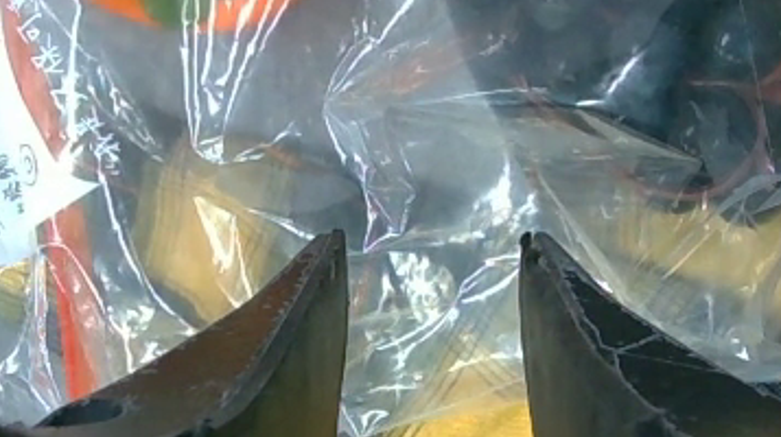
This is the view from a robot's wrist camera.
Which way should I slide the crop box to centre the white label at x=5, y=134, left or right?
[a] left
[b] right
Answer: a
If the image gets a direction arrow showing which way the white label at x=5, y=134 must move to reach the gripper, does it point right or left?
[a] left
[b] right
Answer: b
